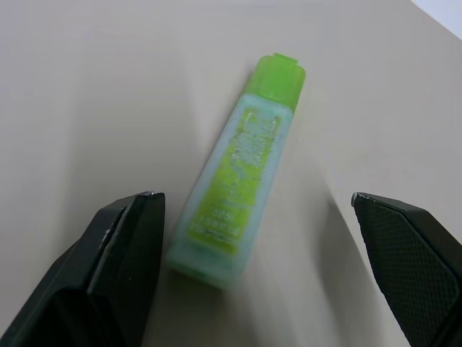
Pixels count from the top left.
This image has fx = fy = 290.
Q: The highlighter width? Round it. Tell me briefly.
A: 1 inch wide.
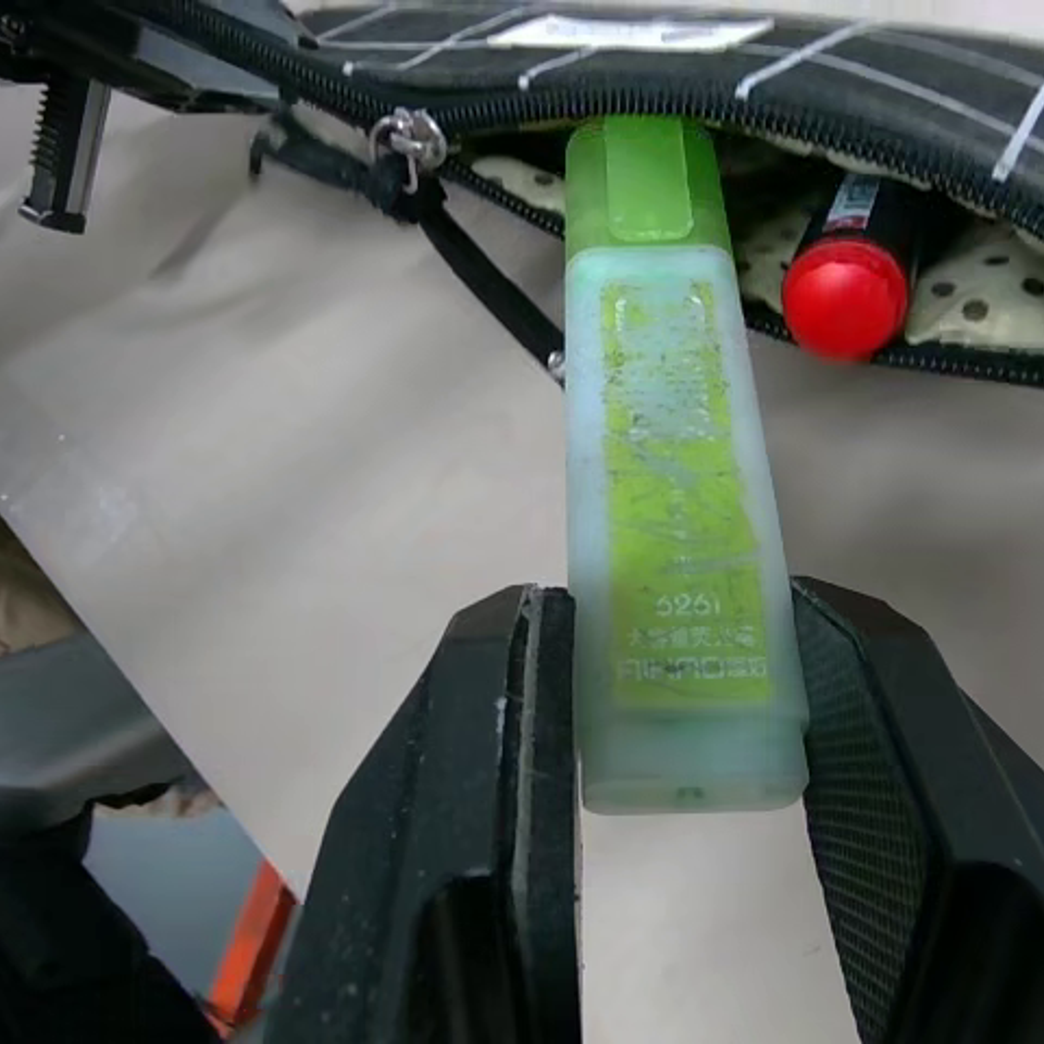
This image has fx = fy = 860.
Q: The light-green highlighter width? Round it. Tell me briefly.
A: 1 inch wide.
